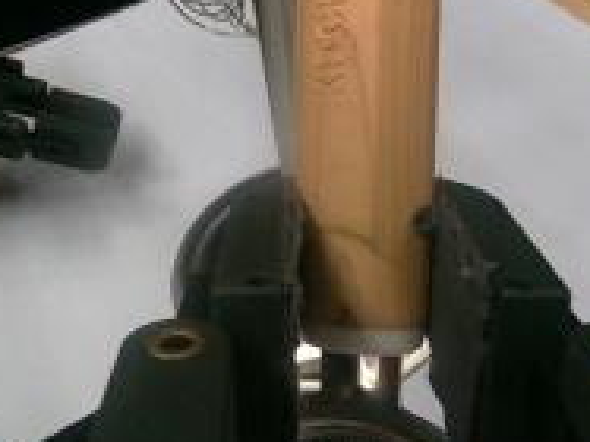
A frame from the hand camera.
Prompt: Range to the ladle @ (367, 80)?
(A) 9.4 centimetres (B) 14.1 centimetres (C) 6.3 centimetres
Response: (A) 9.4 centimetres

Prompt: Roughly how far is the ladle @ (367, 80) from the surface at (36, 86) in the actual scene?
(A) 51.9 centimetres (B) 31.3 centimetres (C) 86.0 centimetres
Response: (B) 31.3 centimetres

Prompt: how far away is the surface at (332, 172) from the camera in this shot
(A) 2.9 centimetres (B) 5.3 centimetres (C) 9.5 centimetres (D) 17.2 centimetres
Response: (C) 9.5 centimetres

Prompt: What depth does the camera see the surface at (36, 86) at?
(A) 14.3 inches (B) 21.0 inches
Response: (A) 14.3 inches

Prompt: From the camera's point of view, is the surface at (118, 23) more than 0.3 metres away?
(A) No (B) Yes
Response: (B) Yes

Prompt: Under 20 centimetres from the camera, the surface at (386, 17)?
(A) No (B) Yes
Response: (B) Yes

